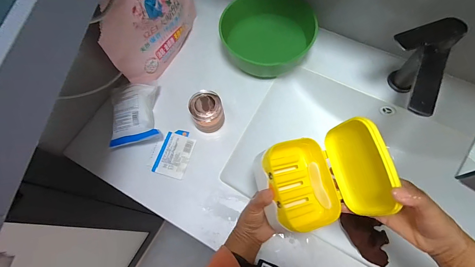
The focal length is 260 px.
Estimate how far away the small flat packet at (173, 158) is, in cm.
50.7
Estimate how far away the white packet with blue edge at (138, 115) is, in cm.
50.8
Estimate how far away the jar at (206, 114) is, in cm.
49.9
